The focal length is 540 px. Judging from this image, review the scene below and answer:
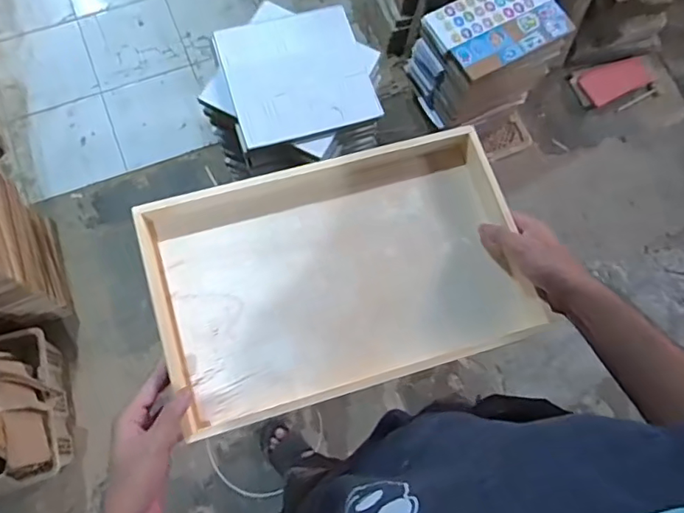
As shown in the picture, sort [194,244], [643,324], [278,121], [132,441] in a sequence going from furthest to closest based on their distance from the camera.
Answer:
[278,121], [194,244], [643,324], [132,441]

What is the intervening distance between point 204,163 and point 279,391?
46.28 inches

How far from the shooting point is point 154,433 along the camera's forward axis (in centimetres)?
47.8

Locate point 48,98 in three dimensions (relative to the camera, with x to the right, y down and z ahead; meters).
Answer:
(-0.903, -0.486, 1.602)

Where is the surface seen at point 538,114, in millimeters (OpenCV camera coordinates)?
(622, -451, 1758)

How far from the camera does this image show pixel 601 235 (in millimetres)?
1693

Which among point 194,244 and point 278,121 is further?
point 278,121

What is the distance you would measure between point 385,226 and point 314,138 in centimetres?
58.1

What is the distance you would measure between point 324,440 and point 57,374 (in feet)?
2.360

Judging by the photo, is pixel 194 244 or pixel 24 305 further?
pixel 24 305

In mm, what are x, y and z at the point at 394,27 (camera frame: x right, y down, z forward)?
(158, -695, 1652)

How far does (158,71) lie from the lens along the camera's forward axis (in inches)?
66.50

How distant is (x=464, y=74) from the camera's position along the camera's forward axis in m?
1.299

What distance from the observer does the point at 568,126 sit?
5.792 feet

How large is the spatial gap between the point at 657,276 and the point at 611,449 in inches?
61.47

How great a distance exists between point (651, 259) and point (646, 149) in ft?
1.230

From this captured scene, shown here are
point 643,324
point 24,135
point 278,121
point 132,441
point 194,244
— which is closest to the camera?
point 132,441

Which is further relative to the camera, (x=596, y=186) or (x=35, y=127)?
(x=596, y=186)

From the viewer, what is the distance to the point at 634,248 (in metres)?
1.670

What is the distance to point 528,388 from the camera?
60.21 inches

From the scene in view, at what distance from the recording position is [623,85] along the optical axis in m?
1.806

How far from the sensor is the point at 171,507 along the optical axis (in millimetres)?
1311

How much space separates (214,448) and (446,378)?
2.114 feet
